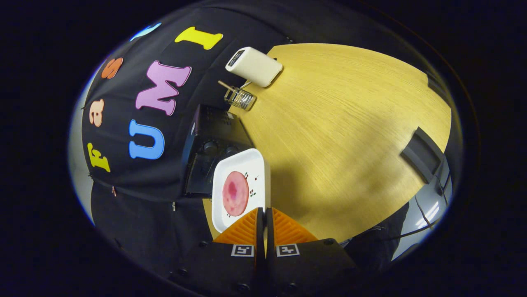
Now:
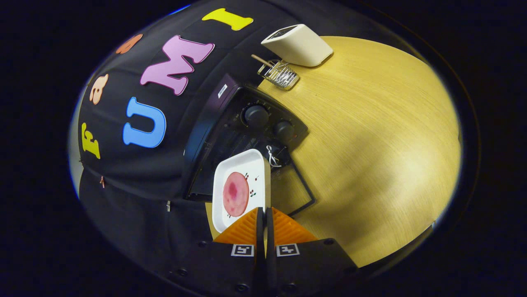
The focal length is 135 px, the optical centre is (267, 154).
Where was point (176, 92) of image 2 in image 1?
[168, 113]
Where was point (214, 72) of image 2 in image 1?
[196, 92]
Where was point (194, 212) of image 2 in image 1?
[195, 210]
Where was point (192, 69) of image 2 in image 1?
[177, 92]
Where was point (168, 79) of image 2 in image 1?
[158, 103]
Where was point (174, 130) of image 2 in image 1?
[171, 144]
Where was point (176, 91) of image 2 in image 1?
[167, 112]
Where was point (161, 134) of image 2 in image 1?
[161, 148]
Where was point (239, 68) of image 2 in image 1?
[217, 86]
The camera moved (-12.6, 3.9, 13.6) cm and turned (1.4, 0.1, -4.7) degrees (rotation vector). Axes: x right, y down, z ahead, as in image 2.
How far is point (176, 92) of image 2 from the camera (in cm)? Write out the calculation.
Same point in image 1: (168, 113)
Lens distortion: too large to triangulate
Estimated depth ~ 51.8 cm
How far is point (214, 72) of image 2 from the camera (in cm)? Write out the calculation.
Same point in image 1: (196, 92)
Lens distortion: too large to triangulate
Estimated depth ~ 54.2 cm
